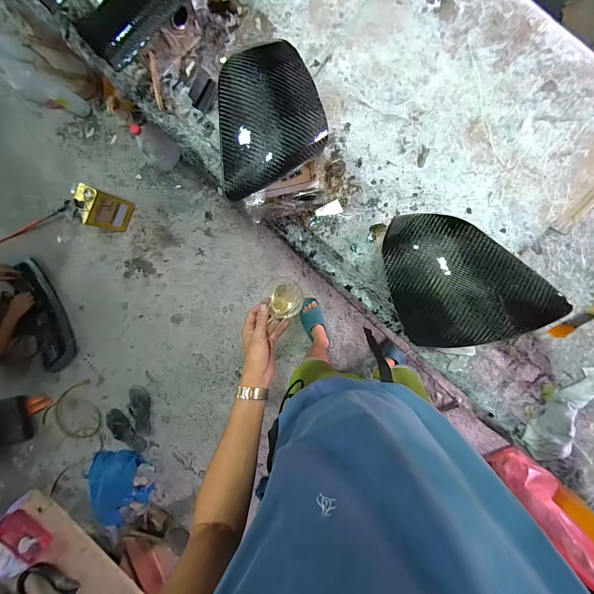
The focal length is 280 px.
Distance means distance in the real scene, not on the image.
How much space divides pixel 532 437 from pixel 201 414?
4.467 ft

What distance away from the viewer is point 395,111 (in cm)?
59.8

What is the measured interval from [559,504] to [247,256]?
1.607m

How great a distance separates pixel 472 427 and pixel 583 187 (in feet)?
3.668

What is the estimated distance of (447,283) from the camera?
40.9 centimetres

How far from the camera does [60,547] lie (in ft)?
3.902

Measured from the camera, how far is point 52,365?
4.973 feet

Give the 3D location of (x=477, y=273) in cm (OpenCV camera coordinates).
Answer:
(24.6, -3.2, 38.8)

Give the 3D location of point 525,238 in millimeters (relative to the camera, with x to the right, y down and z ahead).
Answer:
(449, -115, 560)

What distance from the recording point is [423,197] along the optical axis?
0.596 meters

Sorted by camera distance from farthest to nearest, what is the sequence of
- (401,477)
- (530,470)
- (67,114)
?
(67,114)
(530,470)
(401,477)

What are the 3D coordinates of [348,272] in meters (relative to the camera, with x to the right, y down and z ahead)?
(0.113, -0.054, 0.627)

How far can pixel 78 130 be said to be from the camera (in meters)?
1.442

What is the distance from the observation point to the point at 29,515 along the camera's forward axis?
120.9 cm

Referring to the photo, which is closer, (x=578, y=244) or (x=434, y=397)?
(x=578, y=244)

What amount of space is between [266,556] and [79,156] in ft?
6.250

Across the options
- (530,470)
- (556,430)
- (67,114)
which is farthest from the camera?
(67,114)

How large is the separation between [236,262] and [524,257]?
112.0cm

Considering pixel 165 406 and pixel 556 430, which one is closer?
pixel 556 430

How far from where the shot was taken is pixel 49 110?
4.529ft

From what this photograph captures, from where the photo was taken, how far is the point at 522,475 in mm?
1145

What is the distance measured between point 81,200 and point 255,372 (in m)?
1.218

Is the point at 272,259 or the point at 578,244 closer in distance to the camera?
the point at 578,244
